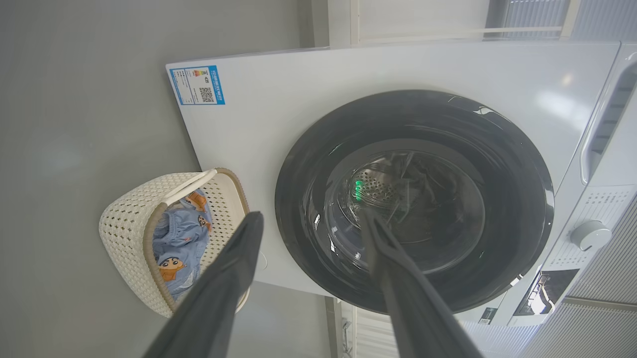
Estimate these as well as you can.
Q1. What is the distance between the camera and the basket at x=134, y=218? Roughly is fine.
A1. 343 millimetres

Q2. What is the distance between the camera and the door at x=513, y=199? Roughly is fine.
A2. 372 millimetres

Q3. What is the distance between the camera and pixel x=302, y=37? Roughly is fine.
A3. 889 millimetres

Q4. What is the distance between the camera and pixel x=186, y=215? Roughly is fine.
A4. 453 millimetres

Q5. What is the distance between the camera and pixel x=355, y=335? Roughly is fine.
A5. 1415 millimetres

